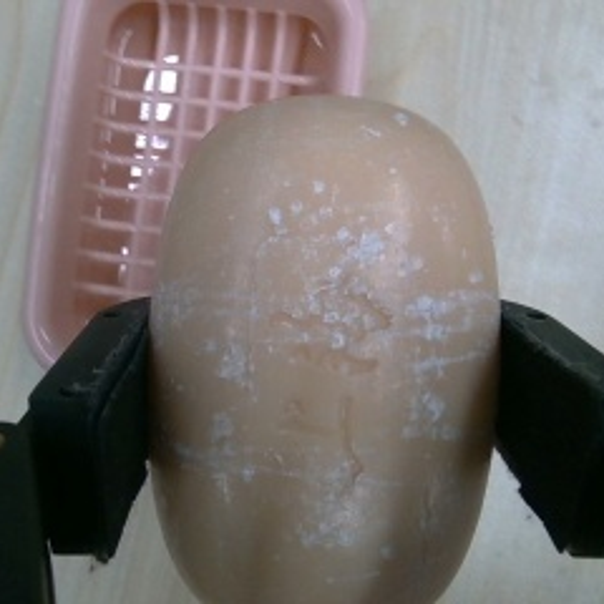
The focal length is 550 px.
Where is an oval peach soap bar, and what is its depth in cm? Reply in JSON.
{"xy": [325, 303], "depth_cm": 7.3}
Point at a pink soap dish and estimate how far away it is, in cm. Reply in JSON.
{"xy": [167, 64], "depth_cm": 16.2}
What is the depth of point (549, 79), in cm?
17.0
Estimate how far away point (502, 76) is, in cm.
17.1
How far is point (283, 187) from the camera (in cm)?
7.6
